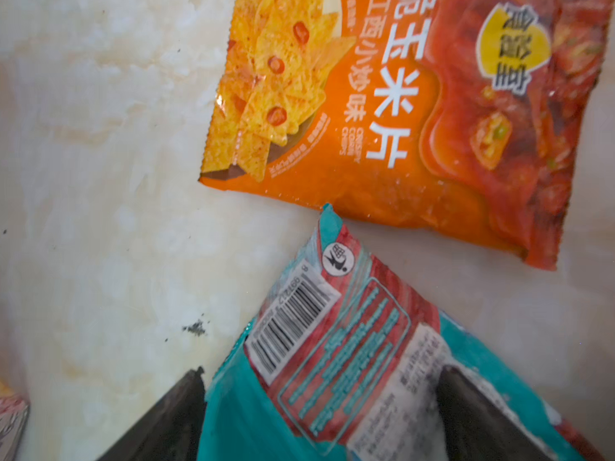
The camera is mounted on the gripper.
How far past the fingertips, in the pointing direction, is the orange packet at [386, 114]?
0.054 meters
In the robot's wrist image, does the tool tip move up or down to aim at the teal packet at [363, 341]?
up
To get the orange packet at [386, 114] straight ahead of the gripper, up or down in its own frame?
up
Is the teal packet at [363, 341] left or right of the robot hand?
right
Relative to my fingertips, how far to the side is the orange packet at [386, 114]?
right by 0.028 meters
